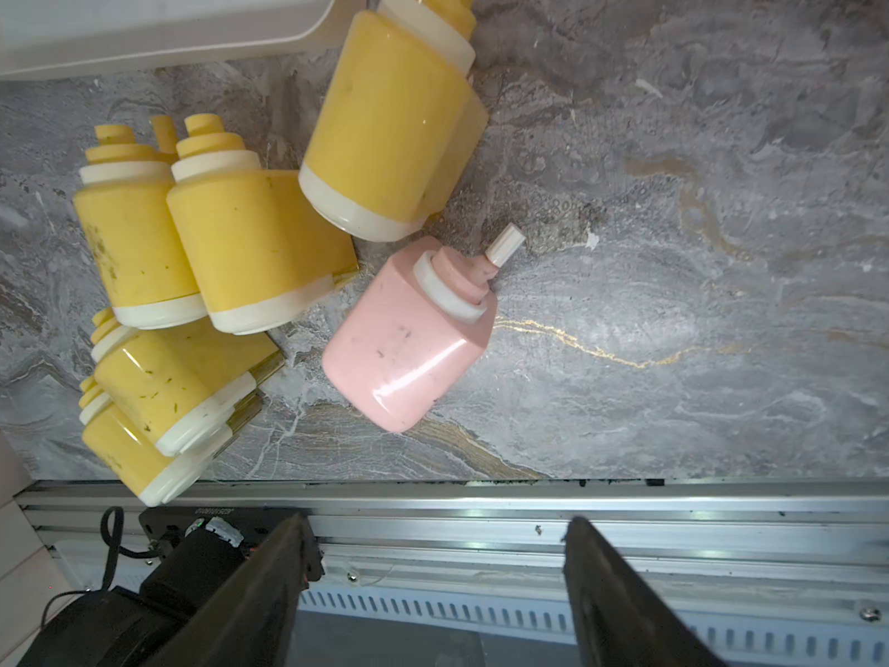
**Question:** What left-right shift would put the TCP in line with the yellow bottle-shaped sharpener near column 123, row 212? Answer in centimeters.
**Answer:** 13.8 centimeters to the left

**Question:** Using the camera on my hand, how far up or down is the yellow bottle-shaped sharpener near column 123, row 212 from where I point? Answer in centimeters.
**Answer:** 5.8 centimeters up

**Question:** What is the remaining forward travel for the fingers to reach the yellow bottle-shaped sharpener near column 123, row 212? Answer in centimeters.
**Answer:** Approximately 10.3 centimeters

